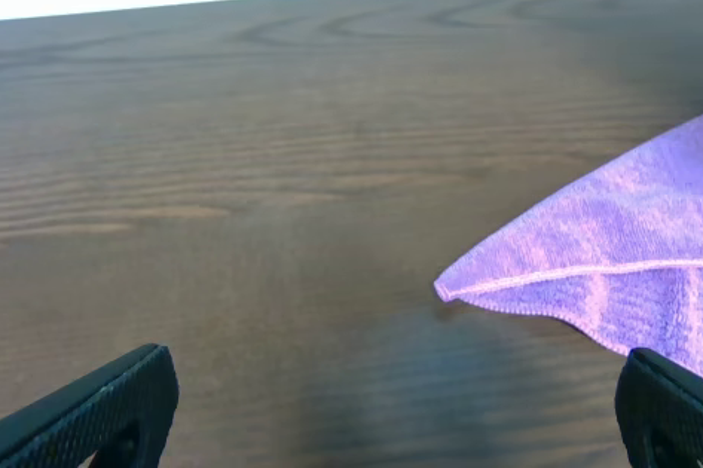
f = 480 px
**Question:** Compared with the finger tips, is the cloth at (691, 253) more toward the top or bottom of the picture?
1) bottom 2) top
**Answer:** 2)

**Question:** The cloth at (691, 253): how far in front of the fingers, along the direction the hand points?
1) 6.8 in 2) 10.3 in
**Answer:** 1)

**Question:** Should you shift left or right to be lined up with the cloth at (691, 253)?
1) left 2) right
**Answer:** 2)

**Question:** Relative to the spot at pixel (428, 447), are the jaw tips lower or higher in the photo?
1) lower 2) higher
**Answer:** 2)

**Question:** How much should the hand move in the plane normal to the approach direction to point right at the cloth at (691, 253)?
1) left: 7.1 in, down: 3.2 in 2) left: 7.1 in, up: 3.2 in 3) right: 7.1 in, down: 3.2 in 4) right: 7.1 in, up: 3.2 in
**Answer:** 3)

